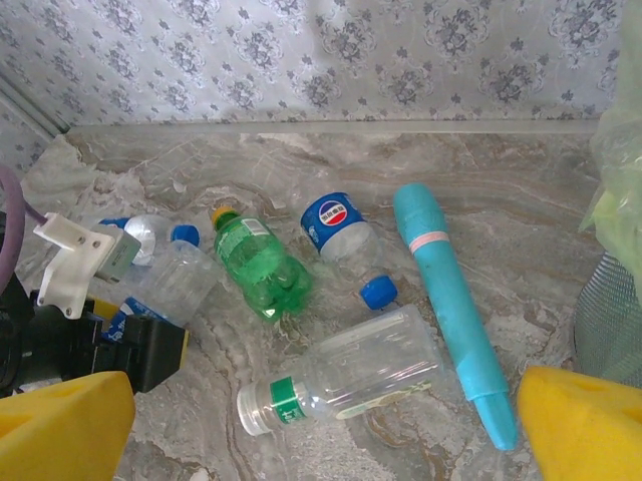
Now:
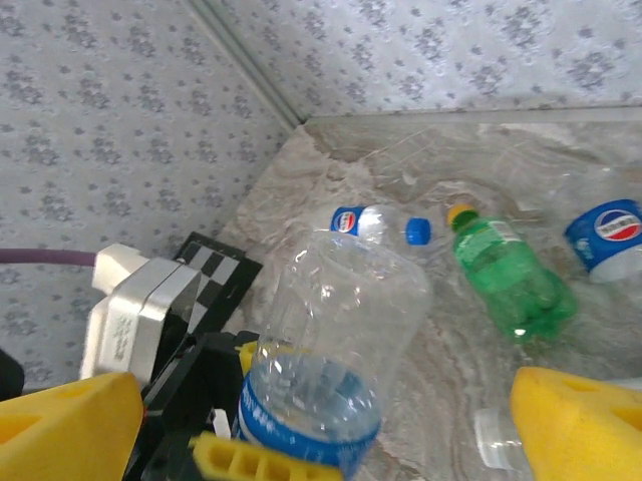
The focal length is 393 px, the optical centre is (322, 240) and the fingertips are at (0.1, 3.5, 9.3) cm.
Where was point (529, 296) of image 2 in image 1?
[271, 279]
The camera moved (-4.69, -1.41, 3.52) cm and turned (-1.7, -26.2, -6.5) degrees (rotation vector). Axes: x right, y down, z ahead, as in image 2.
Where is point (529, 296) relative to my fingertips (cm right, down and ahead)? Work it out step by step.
Same point in image 1: (271, 279)
Lens distortion: small
Without the rotation = (271, 279) rotated by (1.7, 26.2, 6.5) degrees = (452, 273)
Shift in x = 452 - 529 = -77 px
Pixels from centre = 452 - 322 = 130 px
Depth = (focal length * move right - pixels from centre * move ahead) / shift = (393 * (-4.69) - 130 * 3.52) / (-77) = (-1843.17 - 457.6) / (-77) = -2300.77 / (-77) = 29.9 cm
Right of the camera ≈ 15.9 cm
Down from the camera ≈ 4.2 cm
From the fingertips = (right, down, depth) - fingertips = (15.9, 4.2, 29.9) - (0.1, 3.5, 9.3) = (15.8, 0.7, 20.6) cm
Between the fingers? no
